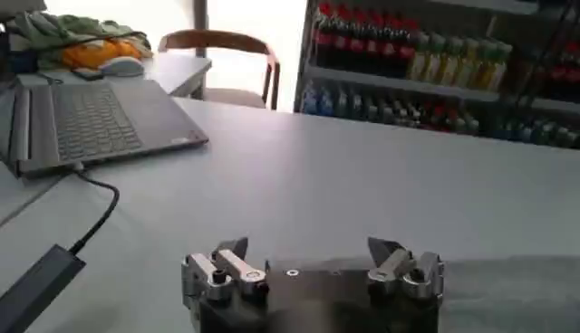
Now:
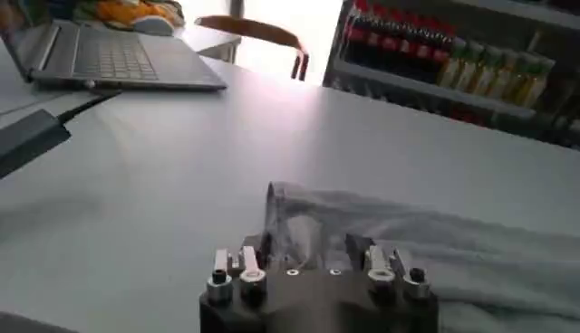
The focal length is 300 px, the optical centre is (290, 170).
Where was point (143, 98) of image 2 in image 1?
[131, 169]
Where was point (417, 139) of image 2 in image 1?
[392, 165]
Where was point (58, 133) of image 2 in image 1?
[73, 266]
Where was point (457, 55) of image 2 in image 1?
[422, 49]
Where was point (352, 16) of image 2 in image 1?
[317, 21]
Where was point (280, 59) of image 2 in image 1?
[251, 69]
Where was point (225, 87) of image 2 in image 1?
[207, 139]
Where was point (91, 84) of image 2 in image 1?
[81, 168]
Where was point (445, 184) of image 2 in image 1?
[421, 215]
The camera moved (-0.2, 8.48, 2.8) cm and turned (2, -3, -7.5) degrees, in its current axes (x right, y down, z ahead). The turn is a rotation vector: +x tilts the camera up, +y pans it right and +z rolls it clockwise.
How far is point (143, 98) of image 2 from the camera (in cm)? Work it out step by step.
Same point in image 1: (131, 169)
Lens distortion: small
Corrected for the turn = (131, 169) rotated by (-2, 3, 7.5) degrees = (151, 160)
Parallax in y = 160 - 98 = 62 px
Pixels from centre = 160 - 170 = -10 px
Depth = (focal length * move down - pixels from centre * move ahead) / parallax = (300 * 8.48 - (-10) * 2.8) / 62 = (2544 - (-28)) / 62 = 2572 / 62 = 41.5 cm
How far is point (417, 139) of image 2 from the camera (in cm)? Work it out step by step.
Same point in image 1: (392, 165)
Lens distortion: small
Corrected for the turn = (392, 165) rotated by (-2, 3, 7.5) degrees = (409, 190)
Parallax in y = 190 - 139 = 51 px
Pixels from centre = 190 - 170 = 20 px
Depth = (focal length * move down - pixels from centre * move ahead) / parallax = (300 * 8.48 - 20 * 2.8) / 51 = (2544 - 56) / 51 = 2488 / 51 = 48.8 cm
